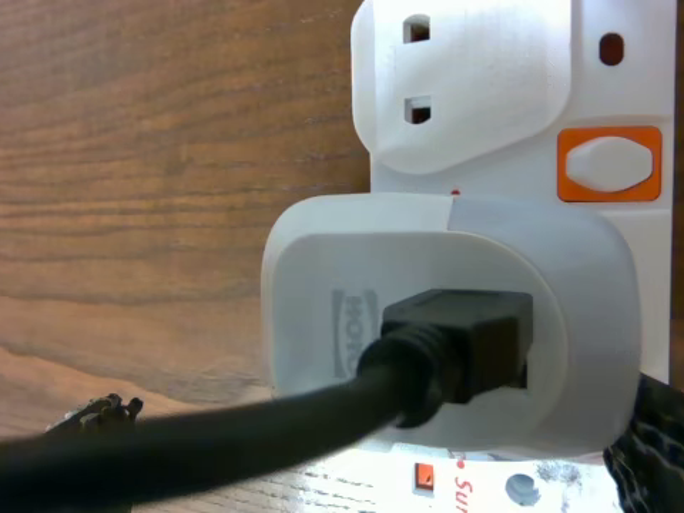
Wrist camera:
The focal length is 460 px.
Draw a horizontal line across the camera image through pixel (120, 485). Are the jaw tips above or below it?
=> above
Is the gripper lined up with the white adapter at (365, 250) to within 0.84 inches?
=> no
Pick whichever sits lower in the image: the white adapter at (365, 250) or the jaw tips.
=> the jaw tips
